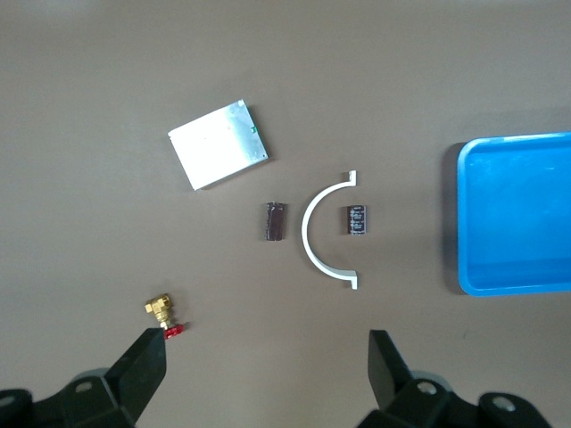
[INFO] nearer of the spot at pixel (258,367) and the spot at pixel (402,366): spot at pixel (402,366)
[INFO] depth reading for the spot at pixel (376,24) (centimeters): 55.4
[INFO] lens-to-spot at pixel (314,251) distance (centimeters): 60.0
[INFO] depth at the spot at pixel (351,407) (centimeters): 63.6
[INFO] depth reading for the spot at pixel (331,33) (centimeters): 55.6
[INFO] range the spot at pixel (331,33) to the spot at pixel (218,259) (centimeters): 42.0
